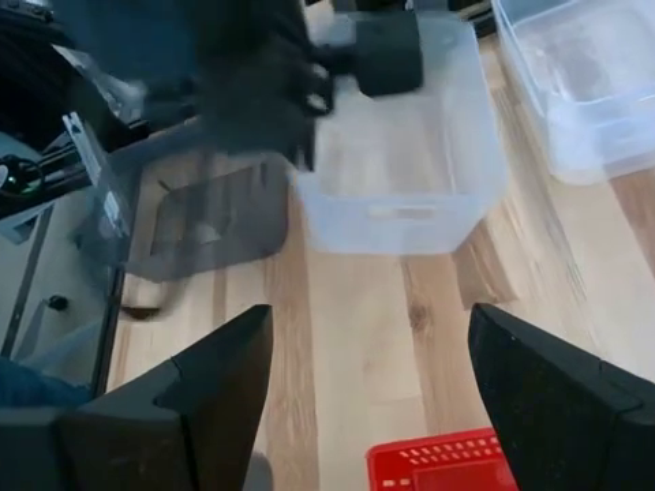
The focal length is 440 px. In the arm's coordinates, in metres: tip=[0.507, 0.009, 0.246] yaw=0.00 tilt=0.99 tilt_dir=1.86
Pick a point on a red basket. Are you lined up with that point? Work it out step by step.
Red basket: pixel (449, 463)
Where the gripper would land, going straight down: (478, 444)
Offset right in the image ≈ -0.024 m
Offset up in the image ≈ -0.005 m
Image right, in the arm's axes = (cos(yaw), sin(yaw)) = (cos(0.00), sin(0.00)) = (1.000, 0.000)
Image up, in the arm's axes = (-sin(yaw), cos(yaw)) = (0.000, 1.000)
Move = offset right × image right + offset up × image up = -0.024 × (1.000, 0.000) + (-0.005) × (0.000, 1.000) = (-0.024, -0.005) m
Target = tip + move = (0.507, 0.009) + (-0.024, -0.005) = (0.483, 0.004) m
Length of the move = √((-0.024)² + (-0.005)²) = 0.025 m
Lined up (within 0.02 m)? 0.025 ≥ 0.02, so no
